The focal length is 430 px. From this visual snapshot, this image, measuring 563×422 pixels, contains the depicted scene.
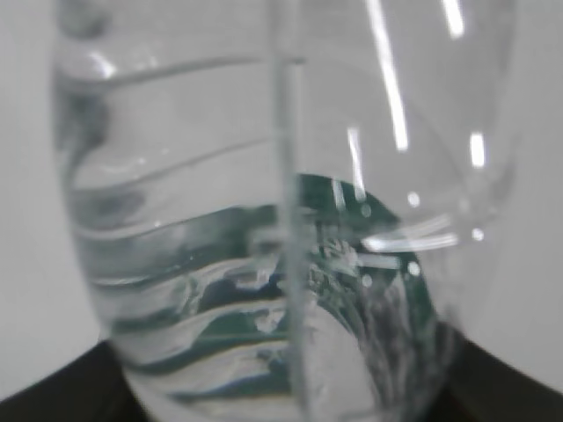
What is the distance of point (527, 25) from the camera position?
34.8cm

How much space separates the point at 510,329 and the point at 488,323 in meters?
0.016

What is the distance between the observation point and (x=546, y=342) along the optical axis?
0.316m

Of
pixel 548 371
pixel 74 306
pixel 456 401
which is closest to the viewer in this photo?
pixel 456 401

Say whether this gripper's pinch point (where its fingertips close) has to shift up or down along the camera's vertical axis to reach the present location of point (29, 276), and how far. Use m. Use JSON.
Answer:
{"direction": "down", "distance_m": 0.040}

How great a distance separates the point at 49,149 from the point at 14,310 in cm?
13.7

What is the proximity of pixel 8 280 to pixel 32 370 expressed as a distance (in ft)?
0.260

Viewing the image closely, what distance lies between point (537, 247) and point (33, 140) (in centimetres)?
40.5

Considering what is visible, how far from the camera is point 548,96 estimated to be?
0.338 meters

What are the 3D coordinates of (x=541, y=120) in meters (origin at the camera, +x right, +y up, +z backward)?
(0.200, 0.058, -0.338)

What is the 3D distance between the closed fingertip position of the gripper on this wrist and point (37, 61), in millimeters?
330

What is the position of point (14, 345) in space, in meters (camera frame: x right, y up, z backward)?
(-0.201, -0.112, -0.325)

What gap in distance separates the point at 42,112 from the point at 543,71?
0.408 metres

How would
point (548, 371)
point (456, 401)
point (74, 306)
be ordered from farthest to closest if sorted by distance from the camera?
point (74, 306), point (548, 371), point (456, 401)

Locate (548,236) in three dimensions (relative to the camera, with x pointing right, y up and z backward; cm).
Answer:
(19.8, -3.1, -32.5)

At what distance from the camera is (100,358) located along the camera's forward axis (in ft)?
0.251

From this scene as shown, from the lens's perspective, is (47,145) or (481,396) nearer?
(481,396)

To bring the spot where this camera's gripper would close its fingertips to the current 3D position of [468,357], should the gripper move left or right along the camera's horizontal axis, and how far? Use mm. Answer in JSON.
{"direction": "right", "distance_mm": 34}

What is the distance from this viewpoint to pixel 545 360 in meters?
0.314

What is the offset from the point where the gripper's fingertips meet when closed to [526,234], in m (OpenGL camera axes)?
(0.183, -0.004, -0.204)

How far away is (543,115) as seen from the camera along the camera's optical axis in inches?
13.31

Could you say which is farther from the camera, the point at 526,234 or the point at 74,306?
the point at 74,306

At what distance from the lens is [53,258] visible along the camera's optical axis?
380 mm

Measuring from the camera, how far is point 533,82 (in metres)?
0.342

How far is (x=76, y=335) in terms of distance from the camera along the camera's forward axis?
0.413m

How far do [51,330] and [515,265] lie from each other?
14.96 inches

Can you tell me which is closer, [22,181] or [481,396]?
[481,396]
